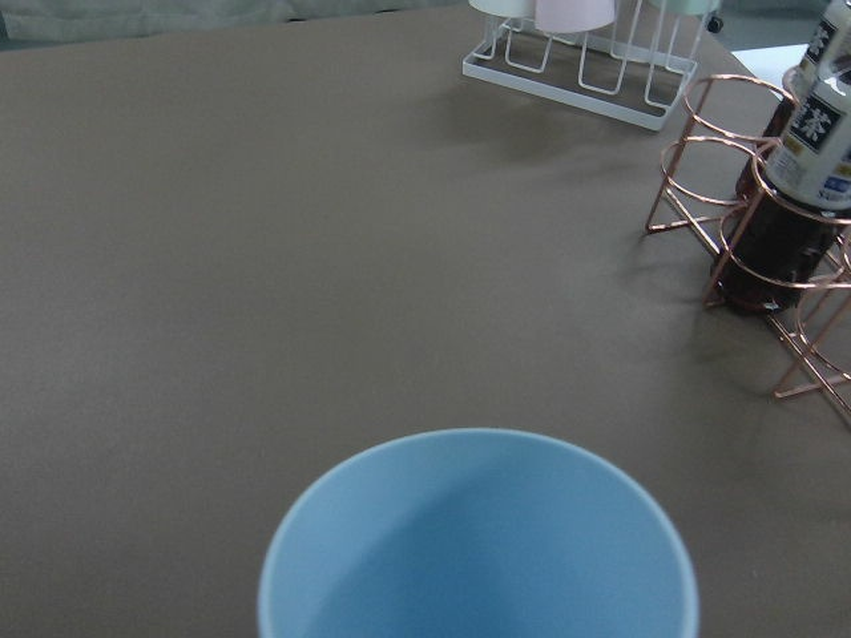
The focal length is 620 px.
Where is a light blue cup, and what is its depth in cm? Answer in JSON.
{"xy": [423, 511], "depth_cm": 16.8}
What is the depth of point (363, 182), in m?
0.534
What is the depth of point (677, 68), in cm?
66.7
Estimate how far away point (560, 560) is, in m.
0.164
